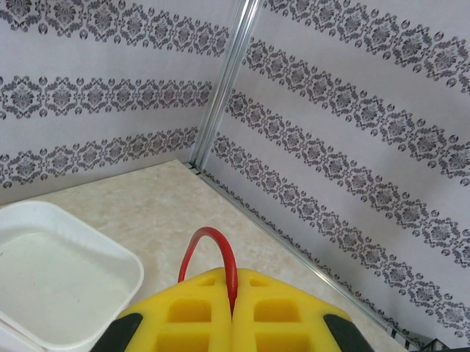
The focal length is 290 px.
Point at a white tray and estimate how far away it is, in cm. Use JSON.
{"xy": [69, 279], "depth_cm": 44.5}
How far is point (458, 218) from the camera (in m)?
0.536
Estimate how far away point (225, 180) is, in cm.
86.4
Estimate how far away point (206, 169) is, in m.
0.901
